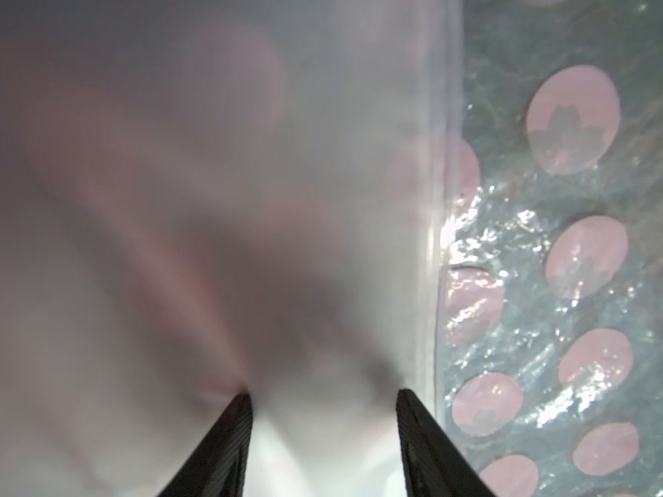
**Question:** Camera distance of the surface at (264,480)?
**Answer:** 4.1in.

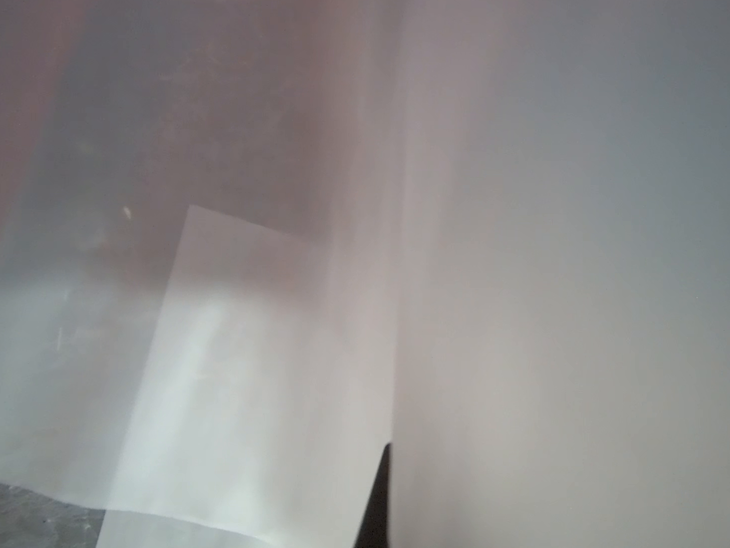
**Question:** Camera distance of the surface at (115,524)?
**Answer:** 6.7in.

